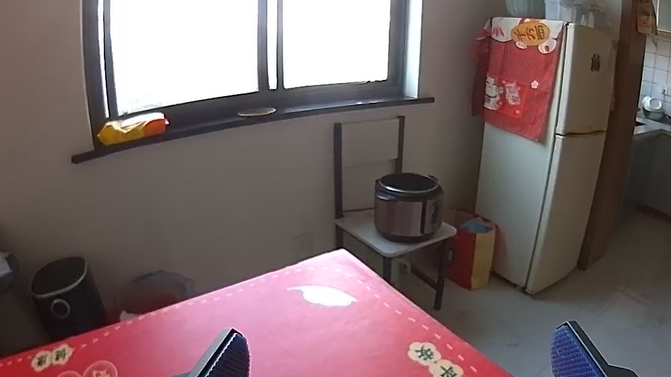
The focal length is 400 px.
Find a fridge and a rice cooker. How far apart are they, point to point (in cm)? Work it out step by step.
Fridge: at (534, 189), depth ≈ 180.3 cm
Rice cooker: at (408, 200), depth ≈ 149.4 cm
Gap across the image ≈ 60.8 cm
Depth gap = 180.3 - 149.4 = 30.9 cm
Distance = √(gap across the image² + depth gap²) = √(60.8² + 30.9²) = 68.2 cm
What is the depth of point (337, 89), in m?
1.709
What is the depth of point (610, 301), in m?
1.940
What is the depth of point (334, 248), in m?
1.849
